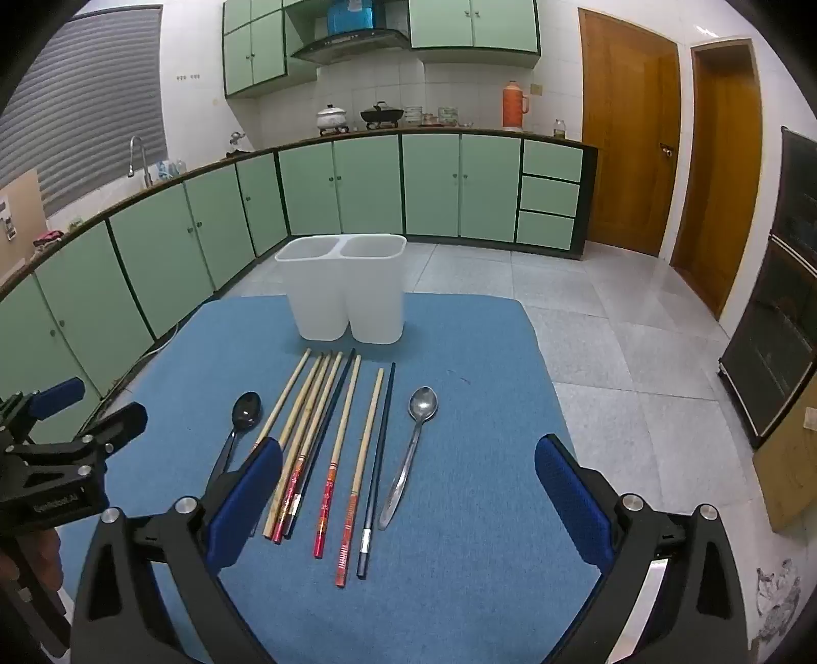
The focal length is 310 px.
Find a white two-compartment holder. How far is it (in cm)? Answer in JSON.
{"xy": [347, 291], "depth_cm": 35.6}
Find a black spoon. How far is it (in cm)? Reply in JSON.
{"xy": [240, 419], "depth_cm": 28.9}
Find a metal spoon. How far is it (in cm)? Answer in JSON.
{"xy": [414, 445], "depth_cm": 27.5}
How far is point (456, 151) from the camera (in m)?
1.60
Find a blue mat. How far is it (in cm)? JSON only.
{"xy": [460, 358], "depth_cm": 37.4}
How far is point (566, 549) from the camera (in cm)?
18.8
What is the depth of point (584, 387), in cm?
99.3
